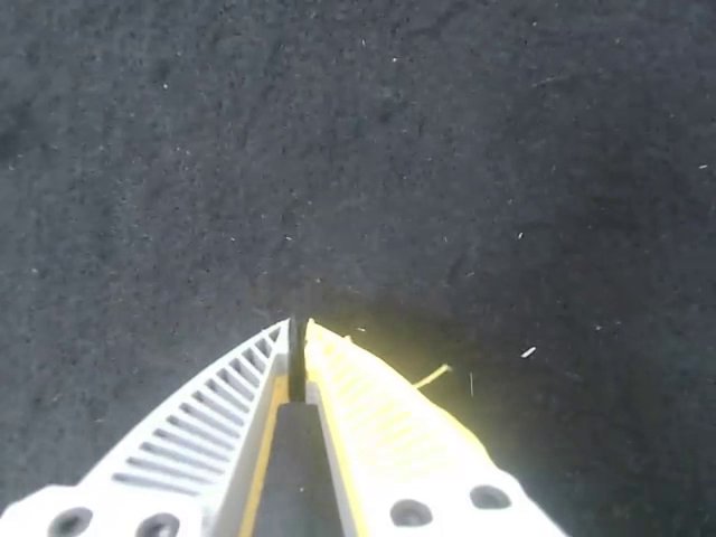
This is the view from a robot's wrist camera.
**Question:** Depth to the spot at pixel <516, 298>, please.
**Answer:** That's 14.0 cm.

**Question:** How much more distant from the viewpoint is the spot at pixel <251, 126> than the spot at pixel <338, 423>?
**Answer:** 5.6 cm farther.

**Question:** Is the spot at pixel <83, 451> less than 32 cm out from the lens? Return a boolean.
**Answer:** True

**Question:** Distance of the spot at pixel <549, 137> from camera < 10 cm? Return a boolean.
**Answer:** False

